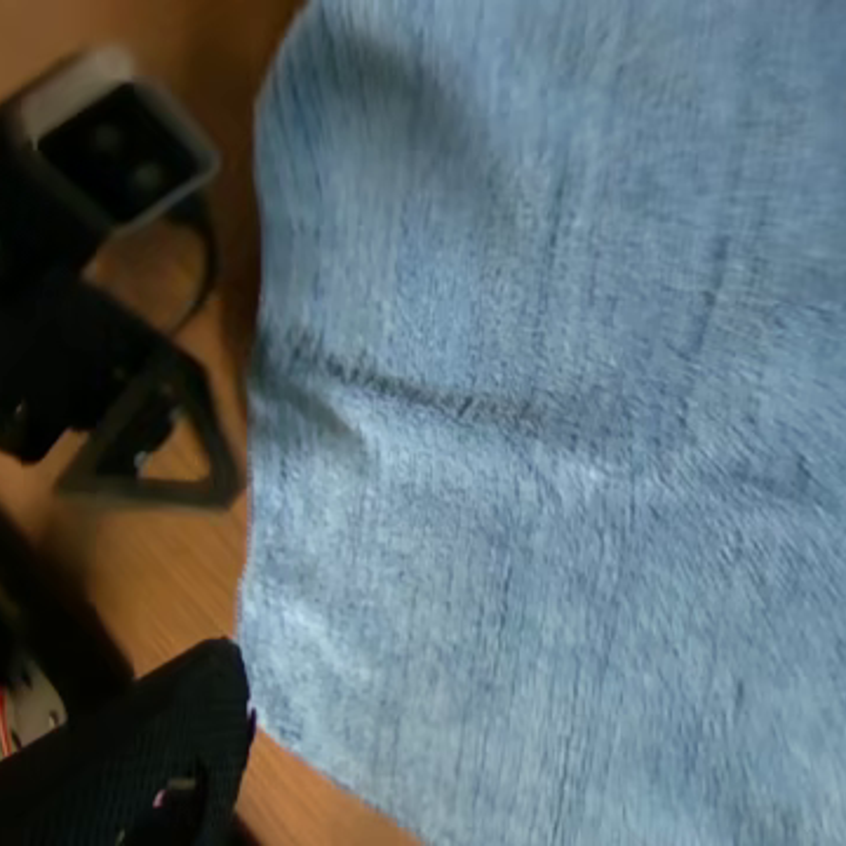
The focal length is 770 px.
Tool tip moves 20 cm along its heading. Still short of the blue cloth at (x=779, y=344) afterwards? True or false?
False.
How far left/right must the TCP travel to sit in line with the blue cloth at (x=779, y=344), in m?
About 0.055 m right, I think.
